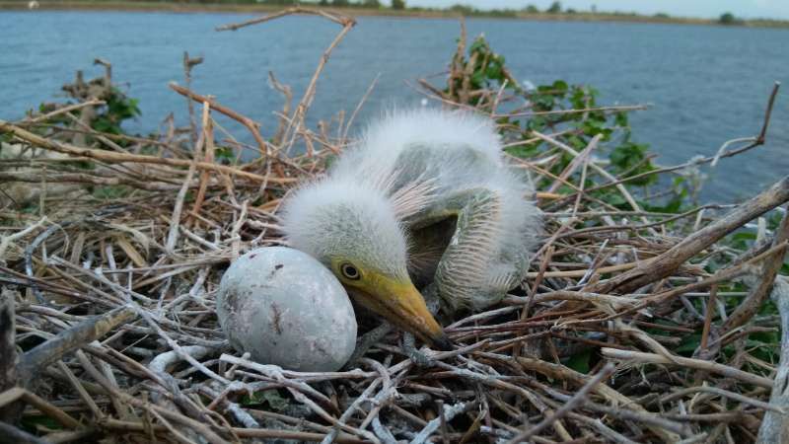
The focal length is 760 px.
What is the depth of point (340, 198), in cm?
31.5
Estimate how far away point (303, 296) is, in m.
0.27
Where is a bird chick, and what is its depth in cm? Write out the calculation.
Pixel: (420, 217)
Edges: (282, 223), (538, 213)
Size in pixels = sqrt((538 - 282)**2 + (223 - 213)**2) = 256 px
Physical size ~ 11.2 cm
Depth = focal length * physical size / size in pixels = 760 * 11.2 / 256 = 33.2 cm
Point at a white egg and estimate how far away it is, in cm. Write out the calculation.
Pixel: (286, 311)
Edges: (225, 273), (352, 350)
Size in pixels = sqrt((352 - 225)**2 + (350 - 273)**2) = 149 px
Physical size ~ 5.3 cm
Depth = focal length * physical size / size in pixels = 760 * 5.3 / 149 = 27.0 cm
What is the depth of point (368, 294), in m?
0.31
